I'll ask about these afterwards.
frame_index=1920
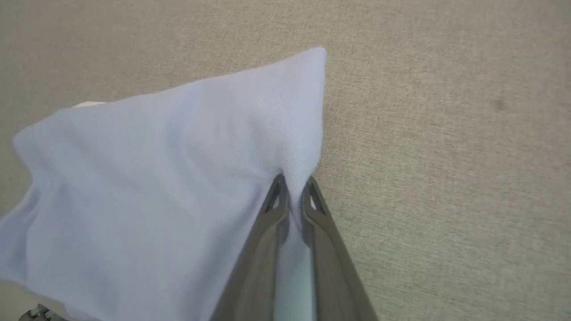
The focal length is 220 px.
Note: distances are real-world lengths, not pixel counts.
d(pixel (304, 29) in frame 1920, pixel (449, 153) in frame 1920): 15 centimetres
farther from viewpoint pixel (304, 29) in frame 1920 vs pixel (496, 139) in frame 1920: Pixel (304, 29) in frame 1920
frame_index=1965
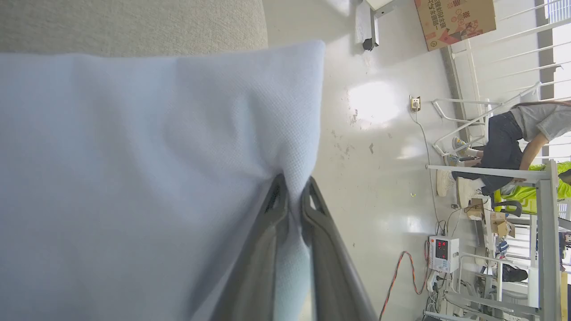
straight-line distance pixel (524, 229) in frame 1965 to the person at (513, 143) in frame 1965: 219 centimetres
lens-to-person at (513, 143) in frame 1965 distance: 165 centimetres
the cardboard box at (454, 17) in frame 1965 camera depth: 184 centimetres
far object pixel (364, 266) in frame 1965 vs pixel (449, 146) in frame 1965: Pixel (449, 146) in frame 1965
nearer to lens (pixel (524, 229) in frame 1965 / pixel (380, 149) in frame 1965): Pixel (380, 149) in frame 1965
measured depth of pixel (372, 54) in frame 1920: 17 centimetres
